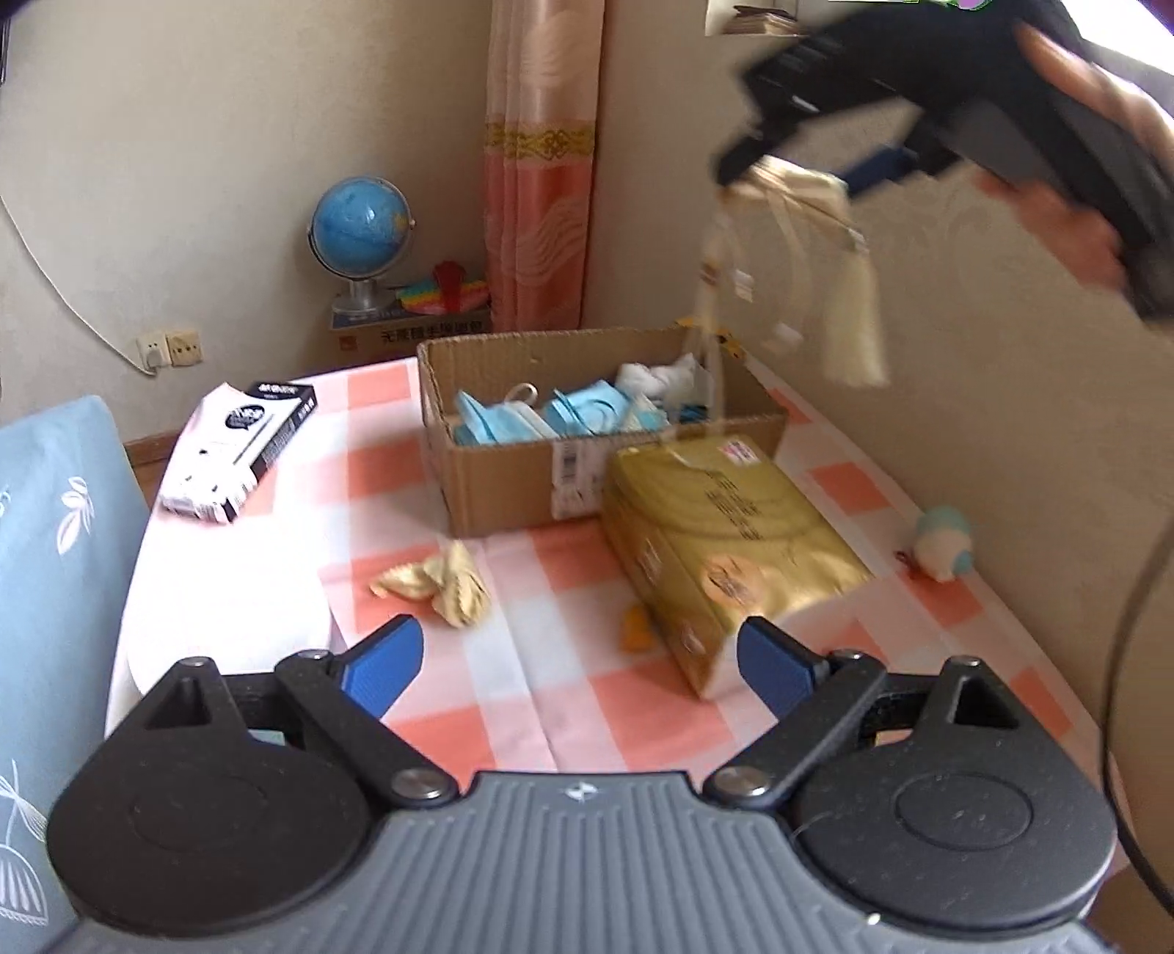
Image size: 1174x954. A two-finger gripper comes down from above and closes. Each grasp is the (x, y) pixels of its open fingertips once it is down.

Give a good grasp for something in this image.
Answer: [[901, 532], [971, 578]]

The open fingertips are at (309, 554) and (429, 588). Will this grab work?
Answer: No

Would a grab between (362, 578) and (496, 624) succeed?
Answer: Yes

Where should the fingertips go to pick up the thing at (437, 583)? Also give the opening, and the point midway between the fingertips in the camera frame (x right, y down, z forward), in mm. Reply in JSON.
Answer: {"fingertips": [[368, 575], [506, 608]], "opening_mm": 83, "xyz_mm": [-79, 53, 286]}

